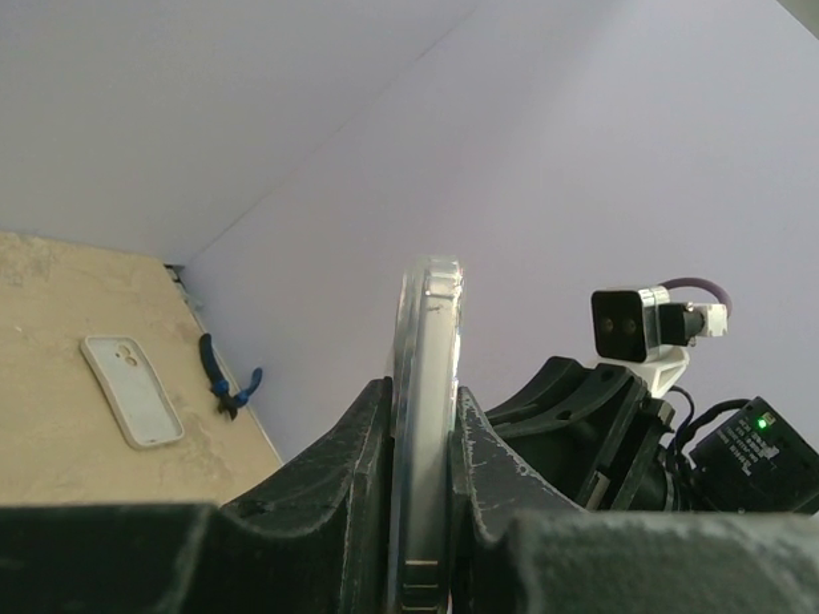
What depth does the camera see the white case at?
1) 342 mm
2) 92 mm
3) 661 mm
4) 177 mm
3)
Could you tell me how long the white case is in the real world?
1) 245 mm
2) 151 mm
2)
